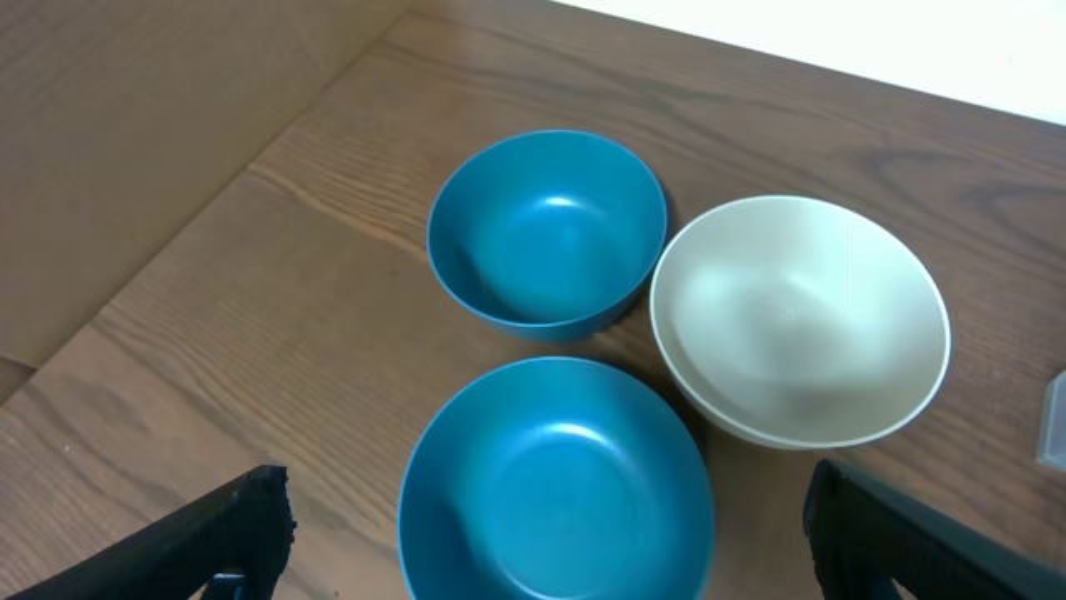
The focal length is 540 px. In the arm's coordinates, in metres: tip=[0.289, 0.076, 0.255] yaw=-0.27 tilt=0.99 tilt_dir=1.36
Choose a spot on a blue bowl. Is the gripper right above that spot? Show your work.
Blue bowl: pixel (557, 509)
Spot straight below the gripper: (577, 579)
Offset right in the picture ≈ -0.011 m
Offset up in the picture ≈ 0.040 m
Picture right, in the arm's axes = (cos(yaw), sin(yaw)) = (cos(-0.27), sin(-0.27)) = (0.964, -0.267)
Picture up, in the arm's axes = (-sin(yaw), cos(yaw)) = (0.267, 0.964)
Move = offset right × picture right + offset up × picture up = -0.011 × (0.964, -0.267) + 0.040 × (0.267, 0.964) = (0.000, 0.041) m
Goal = tip + move = (0.289, 0.076) + (0.000, 0.041) = (0.289, 0.117) m
Length of the move = √(0.000² + 0.041²) = 0.041 m
Lined up (within 0.02 m)? 0.041 ≥ 0.02, so no
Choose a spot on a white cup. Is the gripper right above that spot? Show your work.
White cup: pixel (801, 325)
Spot straight below the gripper: (577, 579)
Offset right in the picture ≈ 0.164 m
Offset up in the picture ≈ 0.161 m
Picture right, in the arm's axes = (cos(yaw), sin(yaw)) = (cos(-0.27), sin(-0.27)) = (0.964, -0.267)
Picture up, in the arm's axes = (-sin(yaw), cos(yaw)) = (0.267, 0.964)
Move = offset right × picture right + offset up × picture up = 0.164 × (0.964, -0.267) + 0.161 × (0.267, 0.964) = (0.201, 0.111) m
Goal = tip + move = (0.289, 0.076) + (0.201, 0.111) = (0.490, 0.187) m
Length of the move = √(0.201² + 0.111²) = 0.230 m
Lined up (within 0.02 m)? 0.230 ≥ 0.02, so no
